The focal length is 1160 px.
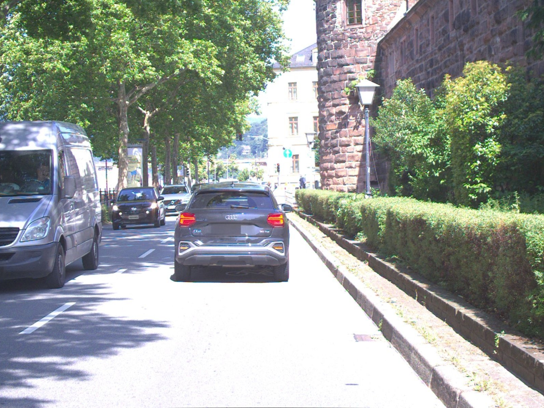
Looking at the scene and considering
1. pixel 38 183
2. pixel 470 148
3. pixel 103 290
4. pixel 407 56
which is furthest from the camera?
pixel 407 56

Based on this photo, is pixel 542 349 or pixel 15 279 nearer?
pixel 542 349

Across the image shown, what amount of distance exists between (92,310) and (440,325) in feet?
15.3

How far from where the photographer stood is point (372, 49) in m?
62.8

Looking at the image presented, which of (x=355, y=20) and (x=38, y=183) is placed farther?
(x=355, y=20)

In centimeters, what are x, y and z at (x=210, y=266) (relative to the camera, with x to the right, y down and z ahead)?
(-94, 95, 1789)

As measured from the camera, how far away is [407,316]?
11.9m

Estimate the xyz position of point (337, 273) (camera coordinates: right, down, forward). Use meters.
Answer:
(1.11, 1.17, 19.61)

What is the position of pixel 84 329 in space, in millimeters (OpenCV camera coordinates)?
(-1951, 1298, 12115)

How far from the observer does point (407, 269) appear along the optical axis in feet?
50.4

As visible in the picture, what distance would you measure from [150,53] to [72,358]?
50031 millimetres

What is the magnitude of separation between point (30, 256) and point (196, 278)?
2500 millimetres

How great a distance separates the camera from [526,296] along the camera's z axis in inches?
359

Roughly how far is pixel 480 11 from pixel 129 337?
30.5m

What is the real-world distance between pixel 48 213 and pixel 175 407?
371 inches

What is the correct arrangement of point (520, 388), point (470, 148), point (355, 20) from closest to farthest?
point (520, 388)
point (470, 148)
point (355, 20)

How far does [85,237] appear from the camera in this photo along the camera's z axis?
18.5 metres

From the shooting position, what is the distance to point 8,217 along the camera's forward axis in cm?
1686

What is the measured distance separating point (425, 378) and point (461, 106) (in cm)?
2138

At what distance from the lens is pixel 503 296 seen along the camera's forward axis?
10.2 m

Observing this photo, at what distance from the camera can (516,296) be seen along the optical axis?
9467 millimetres

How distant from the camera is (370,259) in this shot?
20.1 m

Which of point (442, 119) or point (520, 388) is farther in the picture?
point (442, 119)
